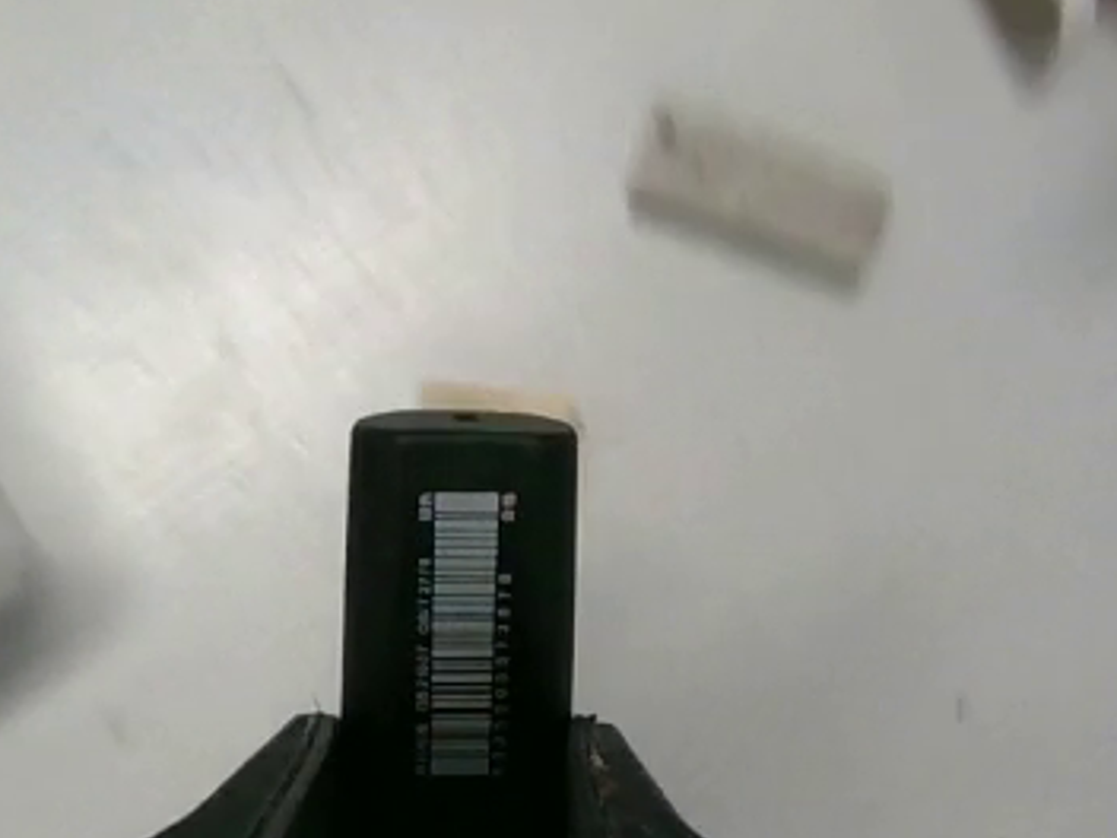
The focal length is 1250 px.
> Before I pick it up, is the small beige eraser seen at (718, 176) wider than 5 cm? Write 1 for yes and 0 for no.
0
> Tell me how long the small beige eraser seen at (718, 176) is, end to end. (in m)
0.057 m.
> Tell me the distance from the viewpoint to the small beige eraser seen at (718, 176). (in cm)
27.4 cm.
